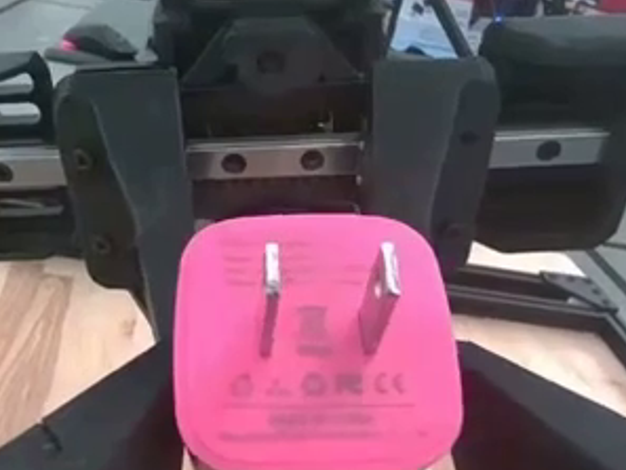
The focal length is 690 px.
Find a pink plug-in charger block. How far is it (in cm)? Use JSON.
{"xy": [317, 367], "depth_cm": 8.4}
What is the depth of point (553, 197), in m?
0.187
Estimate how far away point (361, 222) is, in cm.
9.2
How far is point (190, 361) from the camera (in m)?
0.084
